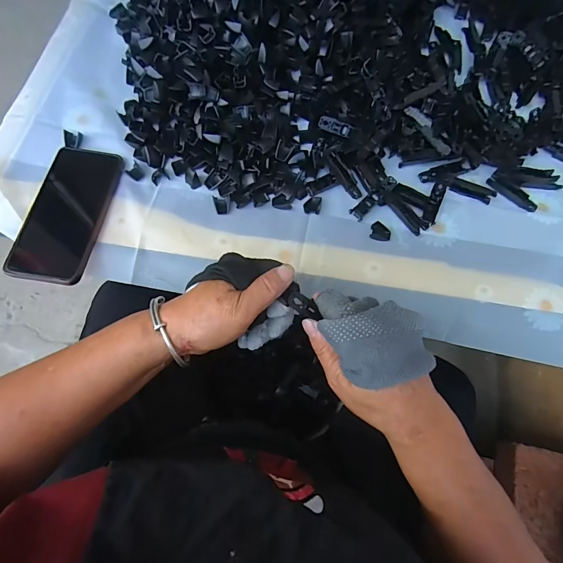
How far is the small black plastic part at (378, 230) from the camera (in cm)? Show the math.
Edges: (369, 234), (391, 234)
True size: about 2.5 cm
Size in pixels = 391 - 369 = 22 px
Focal length: about 360 px
Distance from the camera = focal length * true size / size in pixels = 360 * 2.5 / 22 = 40.9 cm
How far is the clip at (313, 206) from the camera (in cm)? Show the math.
Edges: (303, 205), (321, 205)
True size: about 2.2 cm
Size in pixels = 321 - 303 = 18 px
Distance from the camera = focal length * true size / size in pixels = 360 * 2.2 / 18 = 44.0 cm
